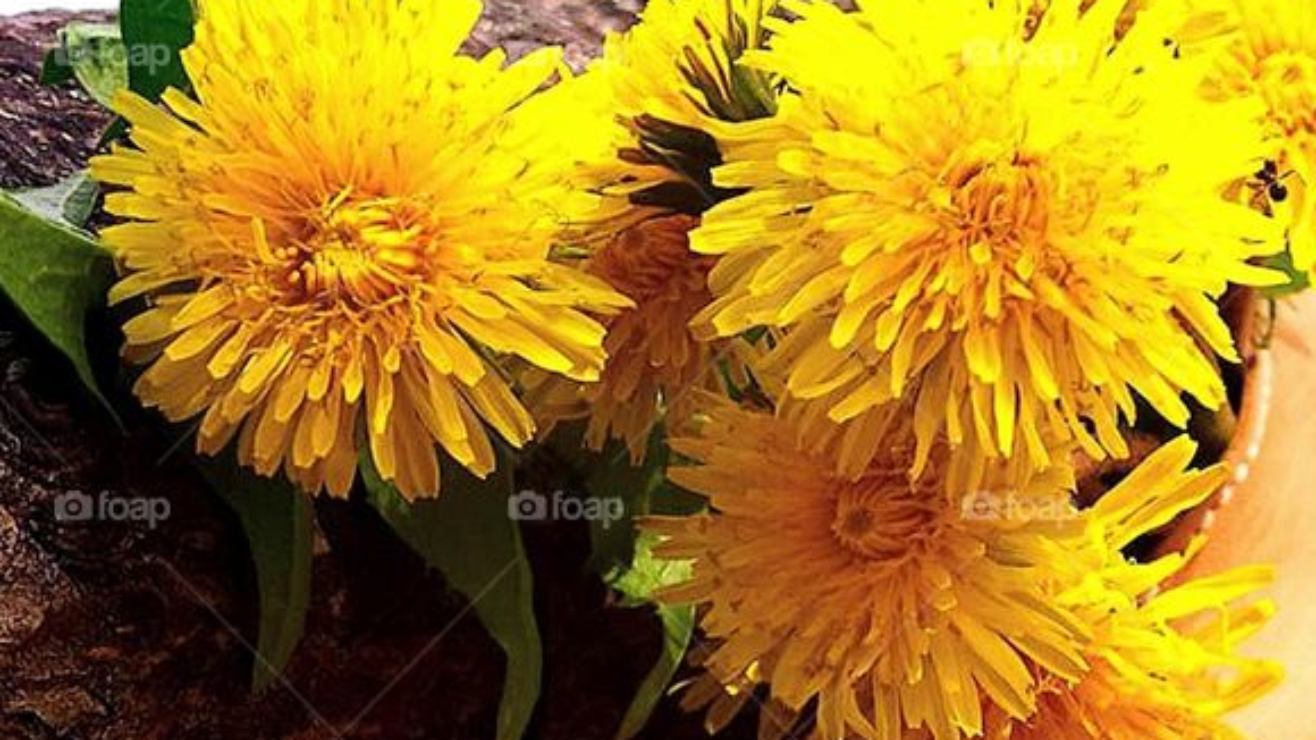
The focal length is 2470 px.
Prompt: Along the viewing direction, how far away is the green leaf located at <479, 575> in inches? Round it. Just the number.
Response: 7

